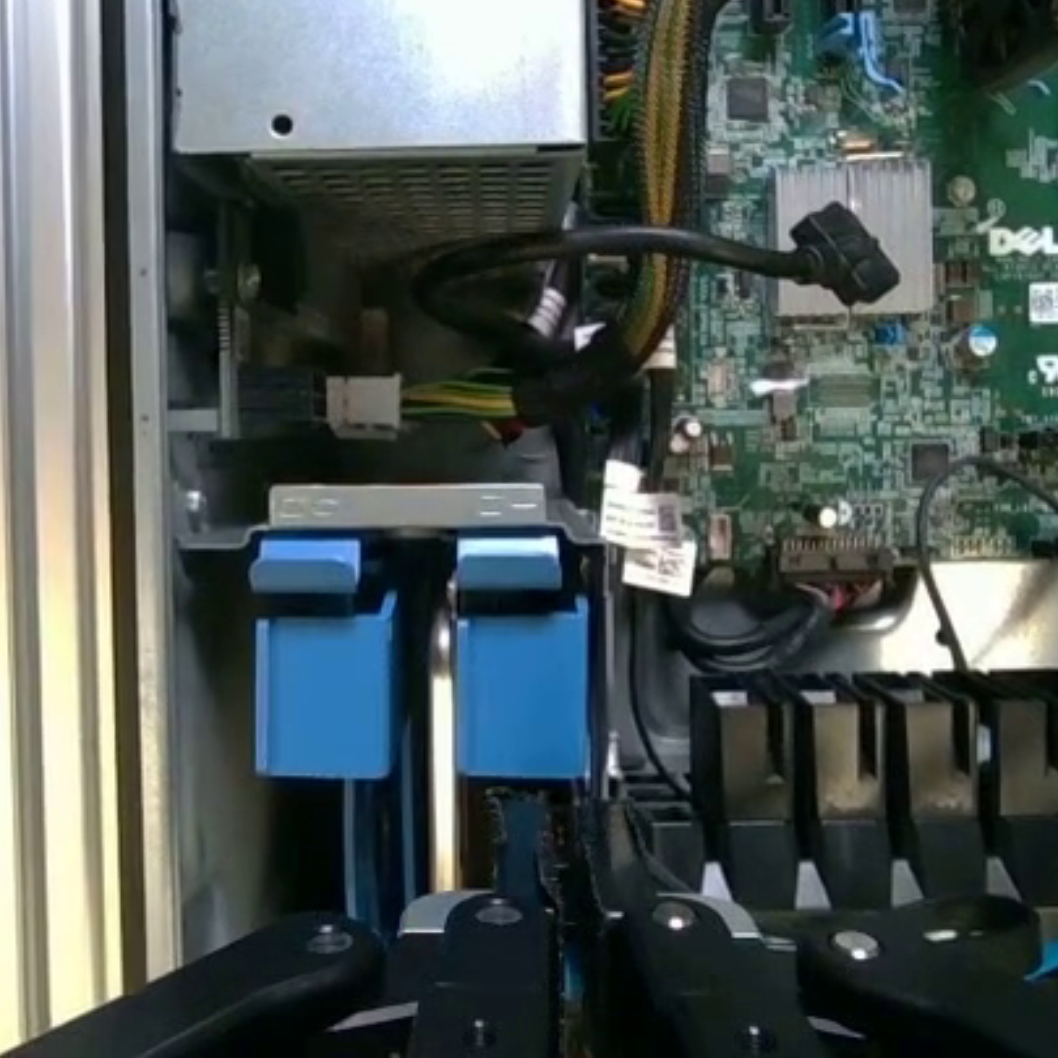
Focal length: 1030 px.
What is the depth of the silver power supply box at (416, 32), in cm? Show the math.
True size ≈ 6.2 cm
Endpoints: (176, 32), (586, 32)
Size in pixels = 586 − 176 = 410 px
Distance from the camera = focal length × true size ÷ size in pixels = 1030 × 6.2 ÷ 410 = 15.6 cm
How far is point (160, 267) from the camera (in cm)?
15.3
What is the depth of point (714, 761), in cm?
23.1
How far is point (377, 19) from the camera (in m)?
0.154
